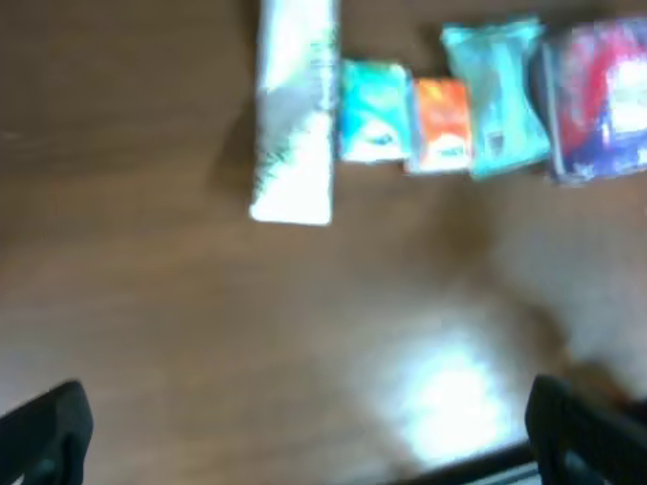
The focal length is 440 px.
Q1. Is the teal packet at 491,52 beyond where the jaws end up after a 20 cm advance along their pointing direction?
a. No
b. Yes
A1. b

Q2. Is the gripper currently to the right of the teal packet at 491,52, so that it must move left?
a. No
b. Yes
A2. a

